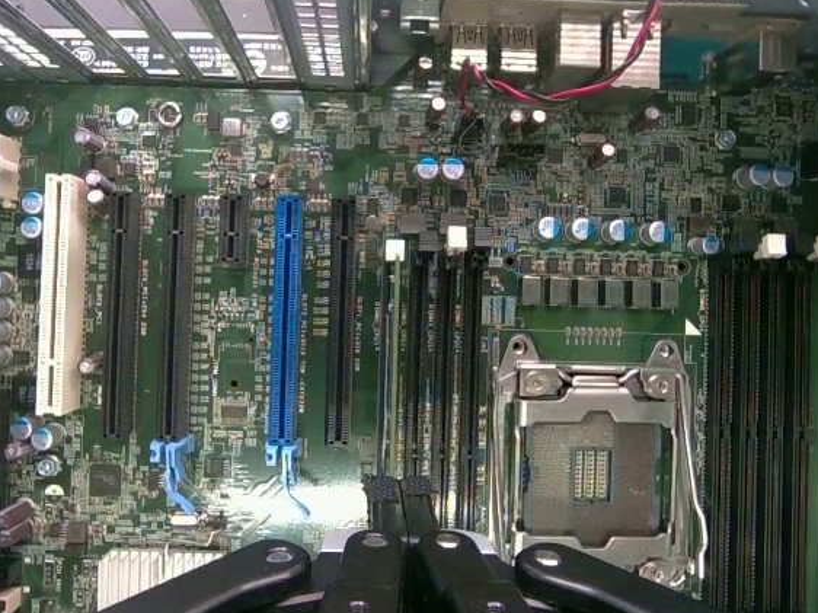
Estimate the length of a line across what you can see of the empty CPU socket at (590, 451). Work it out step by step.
Physical size ≈ 7.1 cm
Edge pixels: (496, 447), (683, 455)
Apparent size = √((683 - 496)² + (455 - 447)²) = 187 px
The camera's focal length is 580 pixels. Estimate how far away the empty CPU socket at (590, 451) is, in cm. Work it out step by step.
Depth = focal length × physical size / apparent size = 580 × 7.1 / 187 = 22.0 cm
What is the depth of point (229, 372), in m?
0.216
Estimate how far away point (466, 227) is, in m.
0.218
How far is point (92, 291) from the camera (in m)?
0.215
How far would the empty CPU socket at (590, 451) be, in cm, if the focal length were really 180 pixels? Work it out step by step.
Depth = focal length × physical size / apparent size = 180 × 7.1 / 187 = 6.8 cm
